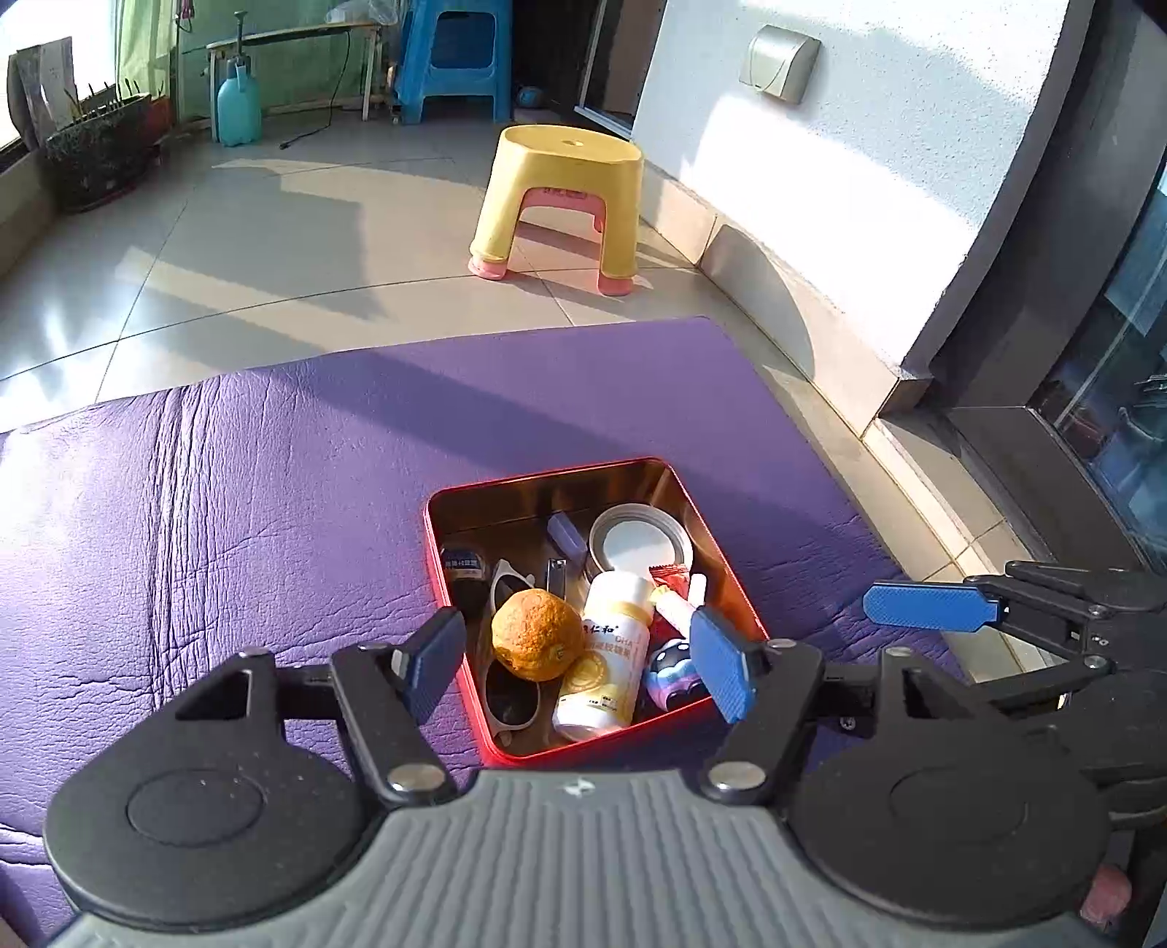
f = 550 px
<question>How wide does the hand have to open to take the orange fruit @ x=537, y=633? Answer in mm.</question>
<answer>Approximately 50 mm.</answer>
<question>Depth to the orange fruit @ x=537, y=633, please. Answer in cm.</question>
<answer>Approximately 28.6 cm.</answer>
